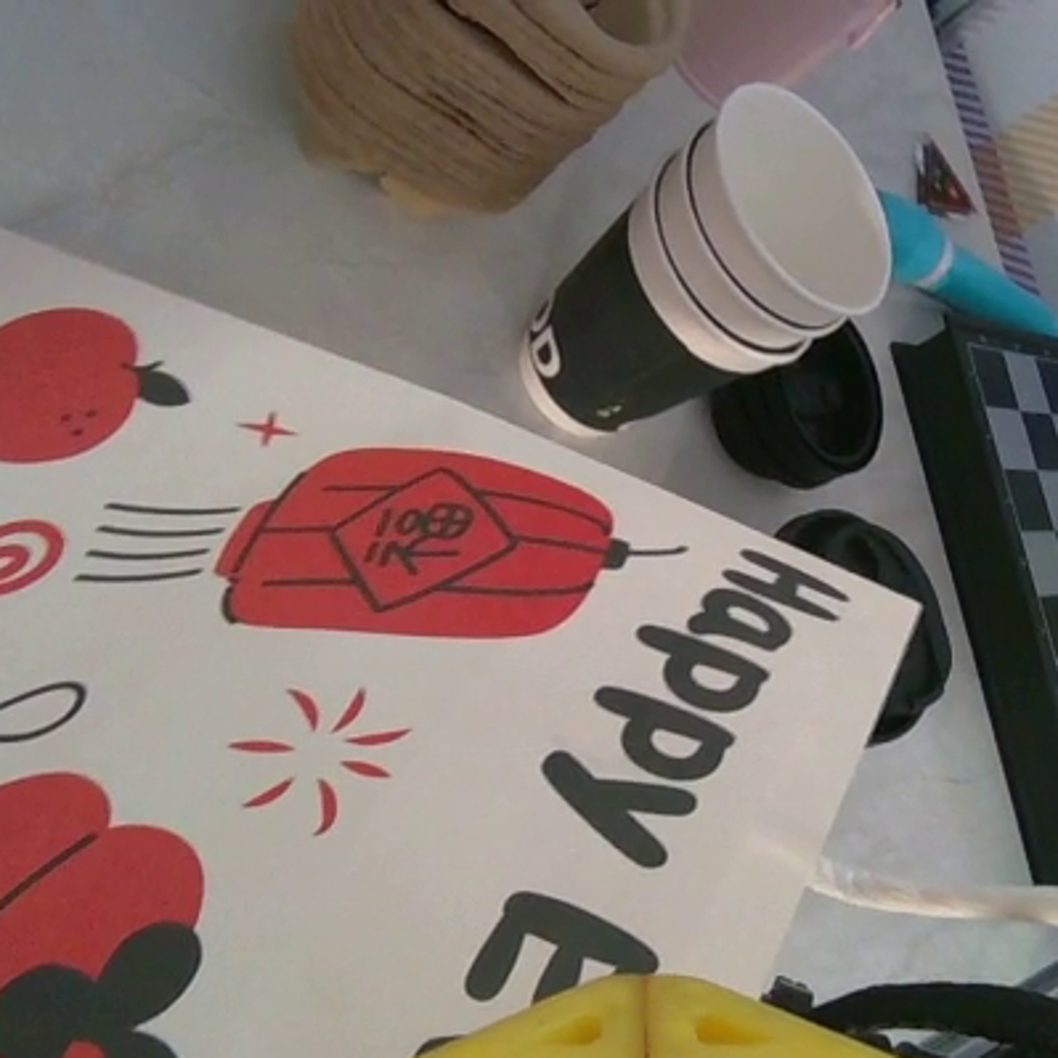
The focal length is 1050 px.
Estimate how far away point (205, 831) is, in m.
0.156
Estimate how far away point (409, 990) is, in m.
0.141
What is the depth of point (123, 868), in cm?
15.4
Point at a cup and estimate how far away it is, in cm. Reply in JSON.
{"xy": [674, 306], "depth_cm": 37.4}
